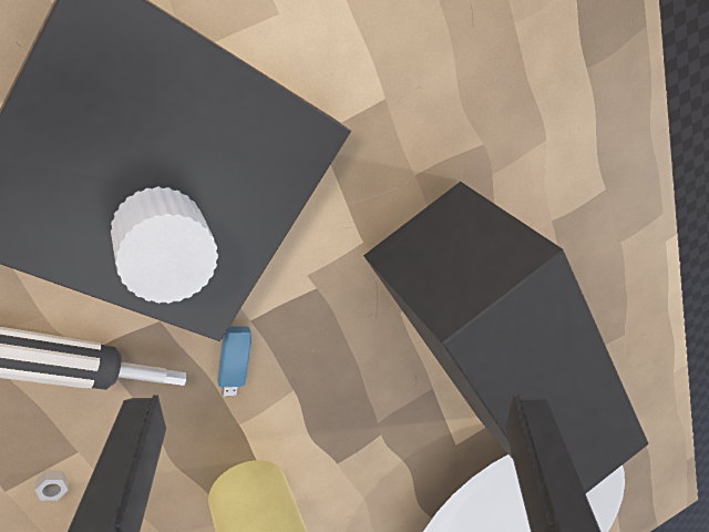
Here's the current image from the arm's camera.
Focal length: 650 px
What left-right shift would put the TCP in line with the plate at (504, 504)? Roughly is fine. Don't use digits.
right eleven centimetres

You're trying to reach the screwdriver. Move left or right?
left

How far across, left or right, is the cap from the jaws? Roughly is fine. Don't use digits.
left six centimetres

If we only count the gripper's forward direction, how far is the plug from the fingertips? Roughly is fine. Don't use digits.
thirteen centimetres

